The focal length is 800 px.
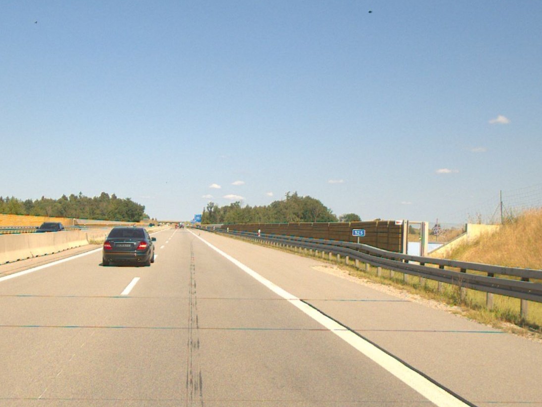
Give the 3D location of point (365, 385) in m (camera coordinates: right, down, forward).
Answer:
(0.91, 1.68, 7.81)

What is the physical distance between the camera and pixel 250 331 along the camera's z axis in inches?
450

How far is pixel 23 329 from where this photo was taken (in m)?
11.2

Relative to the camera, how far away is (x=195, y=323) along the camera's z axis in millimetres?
12037

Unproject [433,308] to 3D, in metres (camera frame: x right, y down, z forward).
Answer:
(3.06, 1.89, 15.43)

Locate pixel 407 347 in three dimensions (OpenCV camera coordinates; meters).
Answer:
(1.73, 1.74, 10.32)

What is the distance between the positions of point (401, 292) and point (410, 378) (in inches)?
459

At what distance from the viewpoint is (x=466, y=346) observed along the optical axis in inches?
417

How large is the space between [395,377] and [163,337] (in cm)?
369

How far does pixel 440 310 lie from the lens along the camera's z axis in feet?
49.1

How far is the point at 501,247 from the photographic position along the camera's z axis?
92.5ft

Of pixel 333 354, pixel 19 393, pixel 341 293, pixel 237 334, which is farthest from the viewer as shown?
pixel 341 293

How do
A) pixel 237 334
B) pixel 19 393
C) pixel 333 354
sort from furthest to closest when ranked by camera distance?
1. pixel 237 334
2. pixel 333 354
3. pixel 19 393

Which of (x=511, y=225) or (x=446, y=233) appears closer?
(x=511, y=225)

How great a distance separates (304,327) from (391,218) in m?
22.5

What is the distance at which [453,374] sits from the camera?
844cm

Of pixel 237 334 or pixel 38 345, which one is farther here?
pixel 237 334

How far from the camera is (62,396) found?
6.98 metres

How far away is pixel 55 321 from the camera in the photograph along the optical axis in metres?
12.1

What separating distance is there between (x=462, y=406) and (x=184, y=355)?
139 inches

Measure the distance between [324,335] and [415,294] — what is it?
791cm

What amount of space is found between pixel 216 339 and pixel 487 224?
85.1 feet

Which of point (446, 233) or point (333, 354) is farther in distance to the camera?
point (446, 233)
